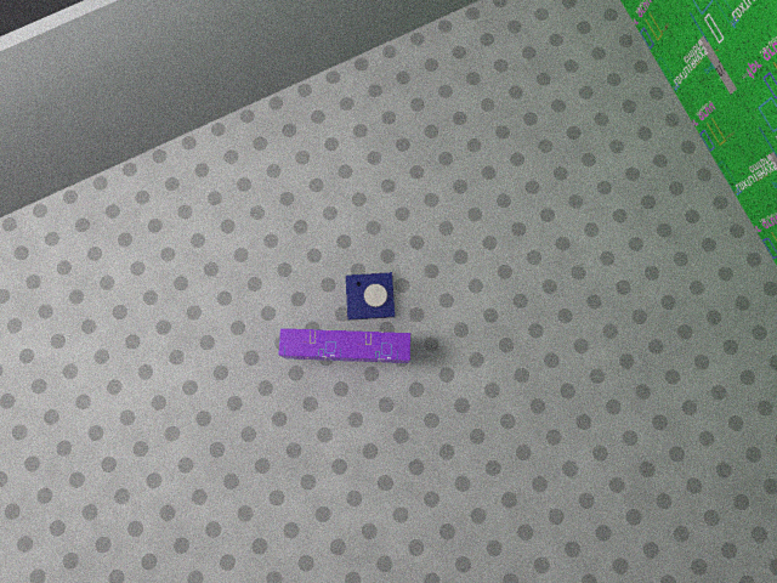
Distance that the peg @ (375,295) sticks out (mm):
8mm
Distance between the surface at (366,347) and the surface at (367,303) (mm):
92mm
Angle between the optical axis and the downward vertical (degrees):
9 degrees
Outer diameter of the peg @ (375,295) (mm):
34mm
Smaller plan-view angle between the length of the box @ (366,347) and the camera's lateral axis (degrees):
2 degrees
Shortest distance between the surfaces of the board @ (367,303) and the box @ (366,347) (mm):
24mm
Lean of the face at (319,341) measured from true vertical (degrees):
90 degrees
